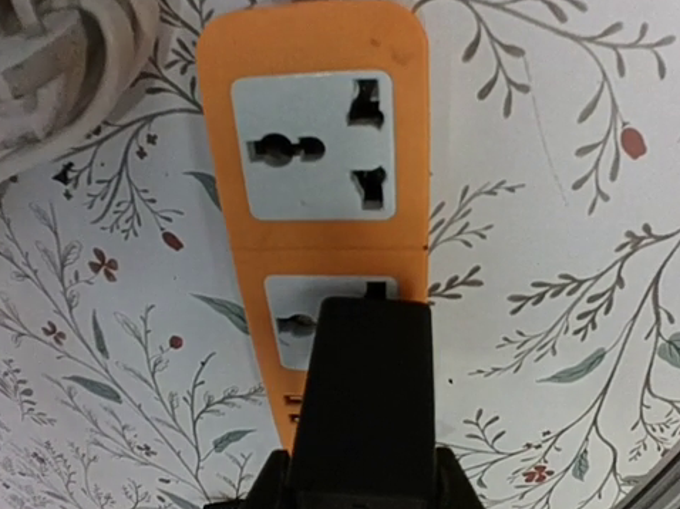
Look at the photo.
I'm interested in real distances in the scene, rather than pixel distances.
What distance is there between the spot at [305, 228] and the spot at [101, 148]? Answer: Around 8.2 cm.
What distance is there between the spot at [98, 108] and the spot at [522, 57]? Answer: Around 11.3 cm.
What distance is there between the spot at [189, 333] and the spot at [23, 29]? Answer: Around 12.5 cm.
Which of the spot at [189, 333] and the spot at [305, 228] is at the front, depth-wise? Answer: That's the spot at [305, 228].
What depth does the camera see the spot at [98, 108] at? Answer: Close to 11.6 cm.
